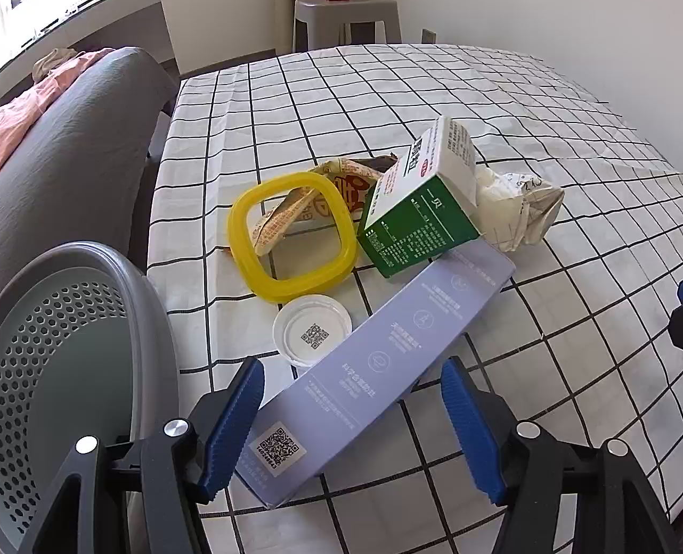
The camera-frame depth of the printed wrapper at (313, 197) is 184 millimeters.
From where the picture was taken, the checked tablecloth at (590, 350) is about 156 millimeters away.
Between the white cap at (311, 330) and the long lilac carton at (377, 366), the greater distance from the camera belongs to the white cap.
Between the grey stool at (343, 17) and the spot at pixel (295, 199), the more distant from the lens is the grey stool at (343, 17).
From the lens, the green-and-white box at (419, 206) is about 130 millimeters away.
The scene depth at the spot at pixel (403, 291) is 135 millimeters.
